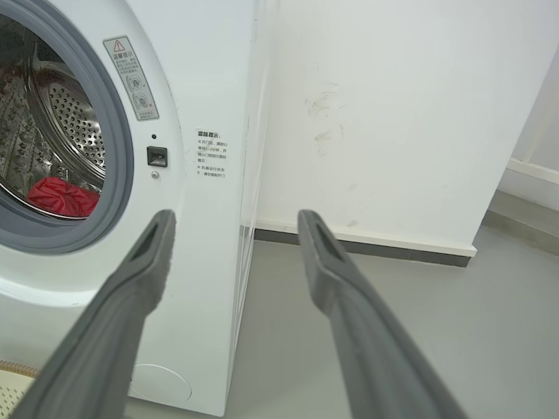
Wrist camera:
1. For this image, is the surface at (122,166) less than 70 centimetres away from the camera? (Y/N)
Y
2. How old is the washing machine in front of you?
Can't tell from the photo.
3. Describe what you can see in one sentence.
A white front-loading washing machine with red fabric in its drum stands on a grey floor beside a smudged white wall, with two grey gripper fingers in the foreground.
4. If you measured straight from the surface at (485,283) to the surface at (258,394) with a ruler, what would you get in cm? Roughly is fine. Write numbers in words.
seventy-seven centimetres
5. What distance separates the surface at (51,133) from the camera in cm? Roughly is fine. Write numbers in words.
seventy-one centimetres
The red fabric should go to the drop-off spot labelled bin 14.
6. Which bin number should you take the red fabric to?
It should go to bin 14.
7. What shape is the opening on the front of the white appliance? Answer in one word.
Round
